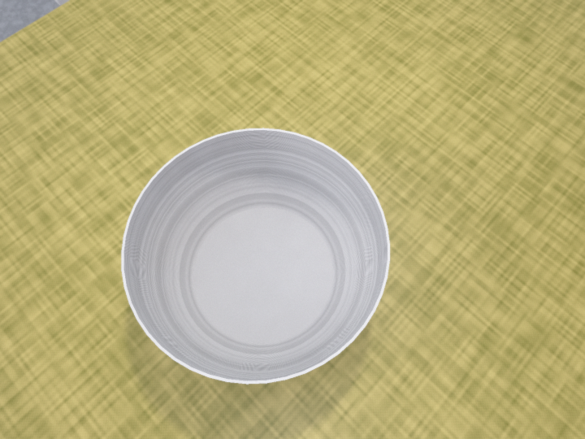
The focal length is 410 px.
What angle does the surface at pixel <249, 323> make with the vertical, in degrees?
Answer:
Around 90 degrees.
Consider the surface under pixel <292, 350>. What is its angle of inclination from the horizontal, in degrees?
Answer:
Around 56 degrees.
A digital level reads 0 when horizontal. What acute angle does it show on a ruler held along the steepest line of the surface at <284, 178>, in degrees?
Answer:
Around 64 degrees.
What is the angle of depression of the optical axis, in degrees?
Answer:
Around 68 degrees.
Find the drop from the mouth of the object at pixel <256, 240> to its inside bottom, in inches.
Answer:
Around 2.8 inches.
